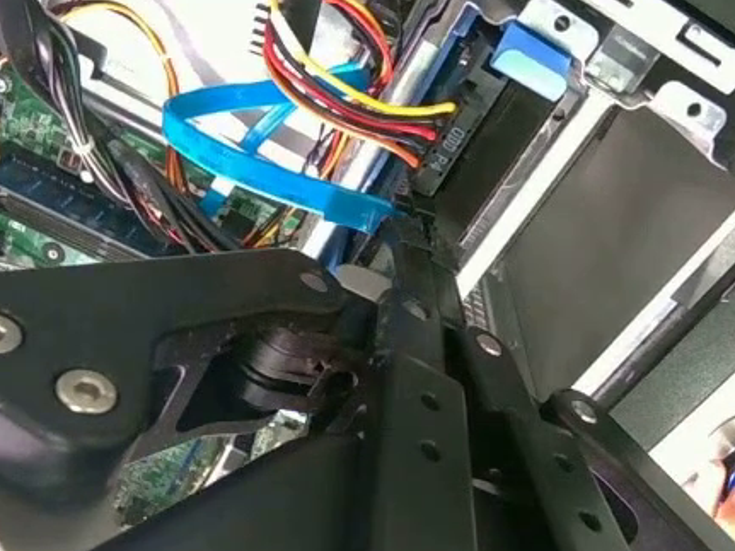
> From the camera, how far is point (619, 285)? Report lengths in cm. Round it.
22
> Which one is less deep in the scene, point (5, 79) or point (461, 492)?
point (461, 492)
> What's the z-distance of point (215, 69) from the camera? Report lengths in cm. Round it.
31
